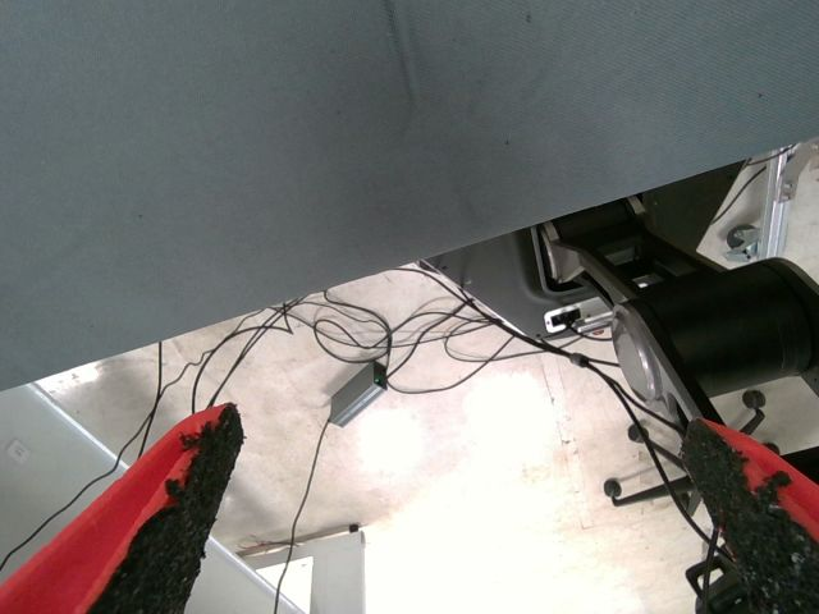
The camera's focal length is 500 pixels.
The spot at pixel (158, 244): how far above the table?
0.0 in

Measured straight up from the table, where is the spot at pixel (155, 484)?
6.1 in

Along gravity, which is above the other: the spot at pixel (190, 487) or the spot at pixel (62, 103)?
the spot at pixel (190, 487)

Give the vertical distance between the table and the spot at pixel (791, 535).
6.7 in

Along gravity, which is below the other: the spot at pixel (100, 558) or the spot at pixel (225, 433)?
the spot at pixel (225, 433)

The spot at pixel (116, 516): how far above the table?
6.3 in

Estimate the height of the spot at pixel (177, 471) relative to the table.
6.0 in

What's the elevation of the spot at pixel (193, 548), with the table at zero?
6.2 in

